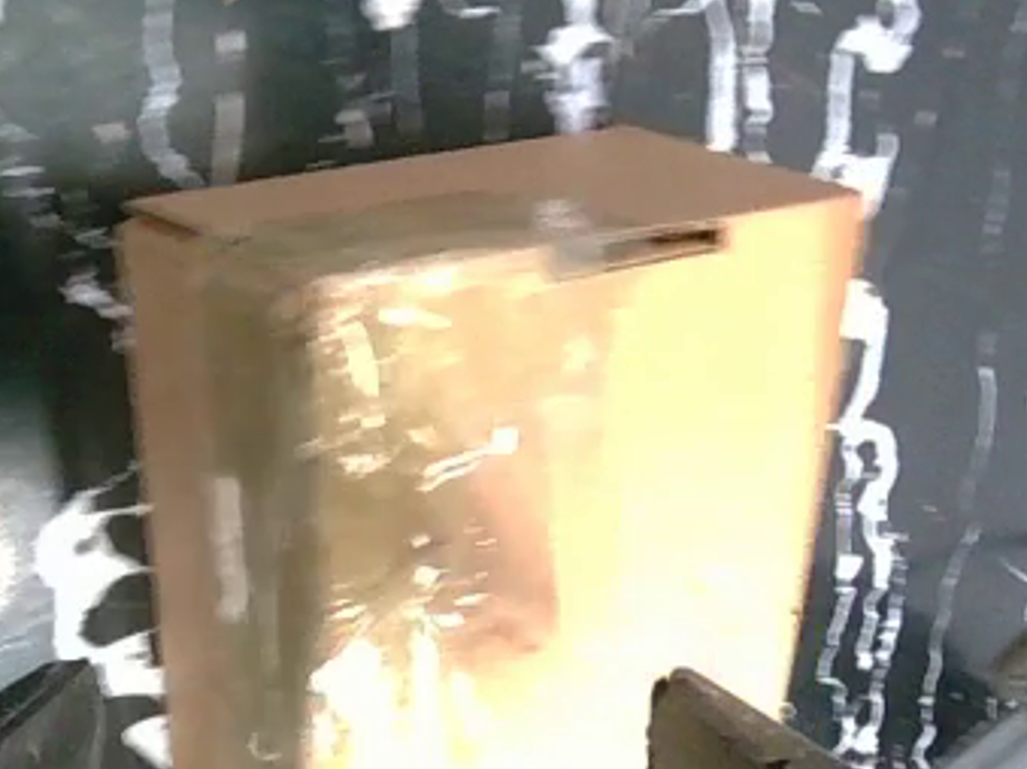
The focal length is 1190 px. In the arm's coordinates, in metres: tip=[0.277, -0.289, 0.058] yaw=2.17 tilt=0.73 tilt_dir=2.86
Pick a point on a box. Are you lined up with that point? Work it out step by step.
Box: pixel (483, 413)
Going straight down, the gripper lands at: (367, 691)
Error right in the picture ≈ 0.013 m
Error up in the picture ≈ 0.036 m
Picture right, in the arm's axes = (cos(yaw), sin(yaw)) = (cos(2.17), sin(2.17)) = (-0.564, 0.826)
Picture up, in the arm's axes = (-sin(yaw), cos(yaw)) = (-0.826, -0.564)
Move = error right × picture right + error up × picture up = 0.013 × (-0.564, 0.826) + 0.036 × (-0.826, -0.564) = (-0.037, -0.010) m
New position = tip + move = (0.277, -0.289) + (-0.037, -0.010) = (0.240, -0.299) m
Length of the move = √((-0.037)² + (-0.010)²) = 0.038 m
Lined up (within 0.02 m)? 0.038 ≥ 0.02, so no
